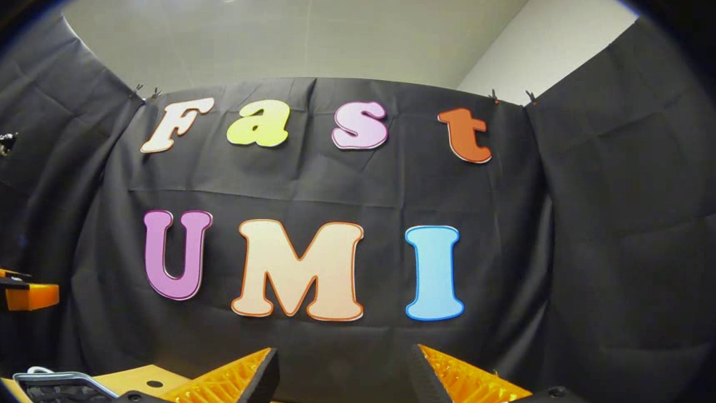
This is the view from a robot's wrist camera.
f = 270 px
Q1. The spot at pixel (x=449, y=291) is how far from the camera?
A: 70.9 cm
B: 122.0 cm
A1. A

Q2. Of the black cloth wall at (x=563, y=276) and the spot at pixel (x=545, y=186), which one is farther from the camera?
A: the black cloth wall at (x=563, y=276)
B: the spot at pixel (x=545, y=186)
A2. B

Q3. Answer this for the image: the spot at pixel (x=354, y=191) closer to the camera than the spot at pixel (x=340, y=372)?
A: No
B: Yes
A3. A

